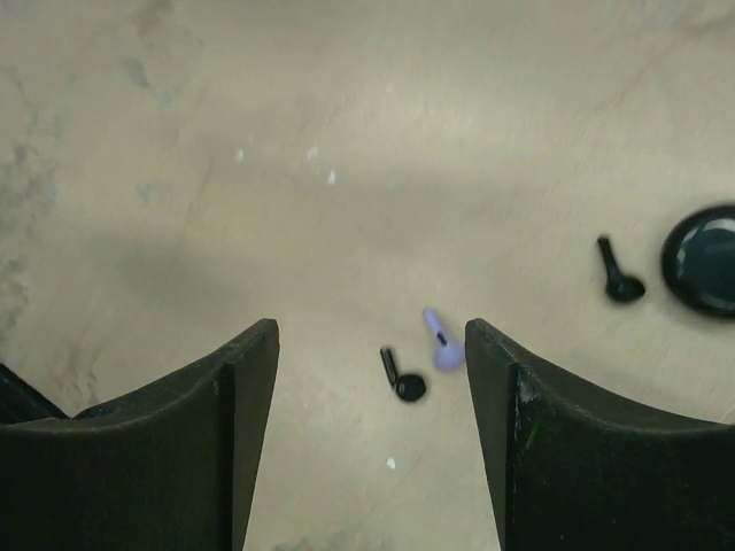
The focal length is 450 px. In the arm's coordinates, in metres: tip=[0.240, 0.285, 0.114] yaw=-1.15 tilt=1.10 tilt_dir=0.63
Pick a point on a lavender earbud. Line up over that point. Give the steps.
Lavender earbud: pixel (450, 350)
Where the gripper would land: (440, 339)
Offset right in the picture ~ 0.005 m
Offset up in the picture ~ -0.006 m
Picture right, in the arm's axes = (cos(yaw), sin(yaw)) = (cos(-1.15), sin(-1.15)) = (0.408, -0.913)
Picture up, in the arm's axes = (-sin(yaw), cos(yaw)) = (0.913, 0.408)
Move = offset right * picture right + offset up * picture up = 0.005 * (0.408, -0.913) + (-0.006) * (0.913, 0.408) = (-0.003, -0.007) m
Goal = tip + move = (0.240, 0.285) + (-0.003, -0.007) = (0.237, 0.278) m
Length of the move = sqrt((-0.003)**2 + (-0.007)**2) = 0.008 m
Lined up before moving (within 0.02 m)? 0.008 < 0.02, so yes
